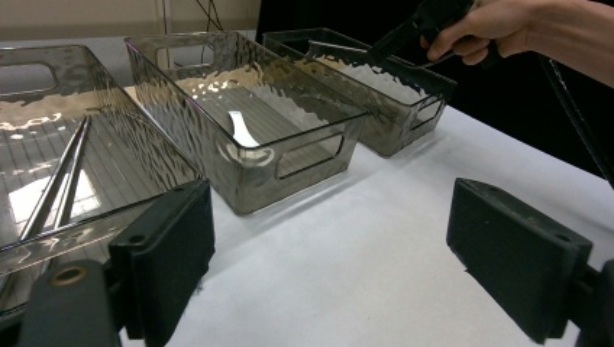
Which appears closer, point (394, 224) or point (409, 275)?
point (409, 275)

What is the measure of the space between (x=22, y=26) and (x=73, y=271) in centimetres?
156.1

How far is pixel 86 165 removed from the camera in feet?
0.96

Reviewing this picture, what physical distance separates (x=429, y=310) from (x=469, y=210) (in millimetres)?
194

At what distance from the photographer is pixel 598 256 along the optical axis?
331 millimetres

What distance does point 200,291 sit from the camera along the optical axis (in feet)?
0.73

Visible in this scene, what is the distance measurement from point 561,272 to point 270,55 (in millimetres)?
411

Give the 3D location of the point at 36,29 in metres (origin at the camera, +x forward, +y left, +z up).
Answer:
(1.169, 1.010, 0.540)

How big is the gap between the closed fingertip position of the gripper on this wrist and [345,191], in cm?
22.6

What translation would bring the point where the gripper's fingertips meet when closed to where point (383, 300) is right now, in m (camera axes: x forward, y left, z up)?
(0.131, -0.050, -0.091)

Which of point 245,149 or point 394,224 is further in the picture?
point 394,224

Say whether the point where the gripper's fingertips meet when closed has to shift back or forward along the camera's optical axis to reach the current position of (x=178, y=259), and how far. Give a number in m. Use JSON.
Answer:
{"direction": "back", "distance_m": 0.039}

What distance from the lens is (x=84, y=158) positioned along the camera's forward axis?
0.30 meters

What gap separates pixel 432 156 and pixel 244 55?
0.999ft

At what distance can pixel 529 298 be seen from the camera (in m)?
0.07

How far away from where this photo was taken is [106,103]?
1.101ft

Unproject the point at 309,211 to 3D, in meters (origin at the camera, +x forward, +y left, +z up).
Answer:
(0.304, -0.002, -0.037)

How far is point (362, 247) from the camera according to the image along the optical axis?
0.923 ft

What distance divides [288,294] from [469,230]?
176 millimetres

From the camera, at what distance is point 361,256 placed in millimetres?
273

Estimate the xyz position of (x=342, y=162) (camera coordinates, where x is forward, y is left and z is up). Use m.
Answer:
(0.346, -0.039, 0.012)

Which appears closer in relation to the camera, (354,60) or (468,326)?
(468,326)

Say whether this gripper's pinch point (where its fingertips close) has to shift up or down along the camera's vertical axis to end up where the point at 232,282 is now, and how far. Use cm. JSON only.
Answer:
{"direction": "down", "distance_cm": 7.3}

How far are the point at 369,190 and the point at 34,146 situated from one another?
1.116 ft

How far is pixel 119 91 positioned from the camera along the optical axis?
0.913ft

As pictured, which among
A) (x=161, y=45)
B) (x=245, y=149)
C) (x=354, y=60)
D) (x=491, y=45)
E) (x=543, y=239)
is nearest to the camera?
(x=543, y=239)

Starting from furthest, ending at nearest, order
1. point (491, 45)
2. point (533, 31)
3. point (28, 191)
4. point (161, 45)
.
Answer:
1. point (161, 45)
2. point (491, 45)
3. point (533, 31)
4. point (28, 191)
